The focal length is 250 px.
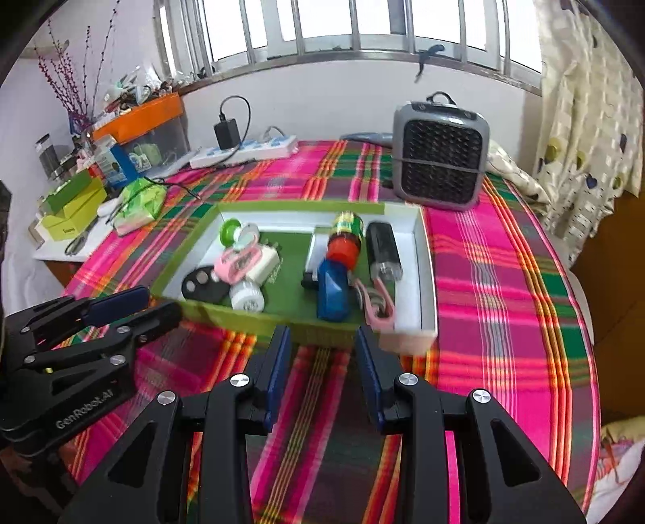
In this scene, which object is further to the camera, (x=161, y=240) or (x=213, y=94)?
(x=213, y=94)

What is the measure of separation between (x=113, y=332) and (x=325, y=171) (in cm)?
37.0

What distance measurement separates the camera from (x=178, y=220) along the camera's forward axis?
334 millimetres

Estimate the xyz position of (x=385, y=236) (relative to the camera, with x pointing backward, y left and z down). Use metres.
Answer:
(-0.224, -0.060, -0.032)

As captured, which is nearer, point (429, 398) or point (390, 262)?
point (429, 398)

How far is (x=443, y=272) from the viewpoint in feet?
0.705

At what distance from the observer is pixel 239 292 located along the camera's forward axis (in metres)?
0.187

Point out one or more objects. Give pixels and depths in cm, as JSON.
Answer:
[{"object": "black block", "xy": [383, 245], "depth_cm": 21.5}, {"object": "red-capped bottle", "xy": [344, 237], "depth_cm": 21.6}, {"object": "pink clip", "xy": [377, 306], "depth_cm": 18.1}, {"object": "white cap", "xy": [247, 296], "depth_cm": 18.4}, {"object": "power strip", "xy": [246, 151], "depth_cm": 45.0}, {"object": "green spool", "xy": [229, 232], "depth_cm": 24.9}]

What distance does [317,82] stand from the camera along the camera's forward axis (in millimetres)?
492

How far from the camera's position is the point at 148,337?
111mm

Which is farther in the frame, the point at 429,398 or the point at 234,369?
the point at 234,369

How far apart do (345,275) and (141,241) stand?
1.074ft

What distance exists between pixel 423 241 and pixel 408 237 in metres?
0.043

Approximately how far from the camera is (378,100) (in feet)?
1.652

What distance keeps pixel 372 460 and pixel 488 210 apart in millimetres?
329

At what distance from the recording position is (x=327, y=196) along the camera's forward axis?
325 millimetres

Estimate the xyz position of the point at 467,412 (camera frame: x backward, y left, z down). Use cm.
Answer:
(-6.1, -4.8, 4.6)

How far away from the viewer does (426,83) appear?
0.440 metres
